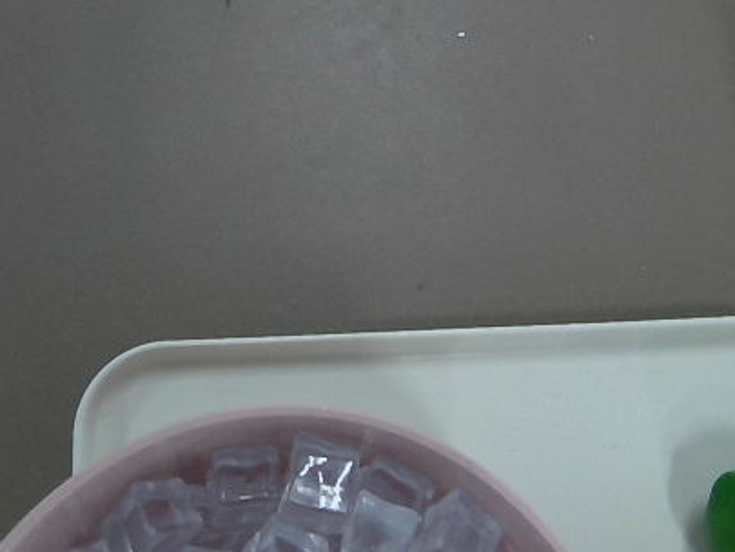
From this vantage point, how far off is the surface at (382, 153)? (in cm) The depth is 37.4 cm.
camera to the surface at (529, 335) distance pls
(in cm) It's 35.8 cm away.
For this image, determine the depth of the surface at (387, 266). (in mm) Roughly 363 mm from the viewpoint.
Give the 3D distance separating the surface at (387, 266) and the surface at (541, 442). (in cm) Roughly 9.7 cm.
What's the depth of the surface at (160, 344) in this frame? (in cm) The surface at (160, 344) sits about 33.2 cm away.
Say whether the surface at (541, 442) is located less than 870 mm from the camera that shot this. yes
